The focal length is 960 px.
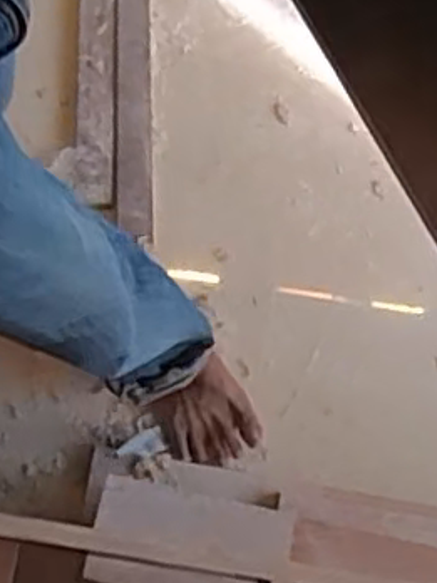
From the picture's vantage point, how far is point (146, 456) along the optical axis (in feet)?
3.794

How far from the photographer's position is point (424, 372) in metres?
1.244

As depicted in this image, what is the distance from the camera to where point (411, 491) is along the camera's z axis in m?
1.187

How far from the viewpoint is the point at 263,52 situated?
1.365 metres

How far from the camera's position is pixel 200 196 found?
128.8 cm

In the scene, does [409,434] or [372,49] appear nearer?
[372,49]

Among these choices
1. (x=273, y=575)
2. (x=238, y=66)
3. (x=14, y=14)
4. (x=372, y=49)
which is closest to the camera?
(x=372, y=49)

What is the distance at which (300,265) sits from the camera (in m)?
1.272

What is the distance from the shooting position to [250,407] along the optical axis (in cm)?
118.2

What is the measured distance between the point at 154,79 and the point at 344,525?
642 millimetres

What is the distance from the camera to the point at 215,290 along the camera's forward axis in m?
1.244

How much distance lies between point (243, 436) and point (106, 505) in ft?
0.644

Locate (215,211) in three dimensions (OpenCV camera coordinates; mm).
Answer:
(-5, -108, 1287)

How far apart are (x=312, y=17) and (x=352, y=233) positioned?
810 mm

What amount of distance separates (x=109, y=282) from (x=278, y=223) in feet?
1.882

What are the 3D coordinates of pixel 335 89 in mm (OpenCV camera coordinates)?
(165, -285, 1343)

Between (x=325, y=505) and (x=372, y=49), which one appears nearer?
(x=372, y=49)

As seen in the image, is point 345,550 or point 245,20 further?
point 245,20

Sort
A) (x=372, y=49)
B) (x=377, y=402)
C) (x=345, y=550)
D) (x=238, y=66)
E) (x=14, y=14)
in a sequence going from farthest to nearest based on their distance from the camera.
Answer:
1. (x=238, y=66)
2. (x=377, y=402)
3. (x=345, y=550)
4. (x=14, y=14)
5. (x=372, y=49)

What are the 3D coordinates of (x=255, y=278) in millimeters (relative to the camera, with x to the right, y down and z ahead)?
(48, -17, 1264)

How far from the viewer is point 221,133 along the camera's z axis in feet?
4.359

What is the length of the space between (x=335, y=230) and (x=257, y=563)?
541 millimetres

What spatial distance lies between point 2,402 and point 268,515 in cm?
35.6
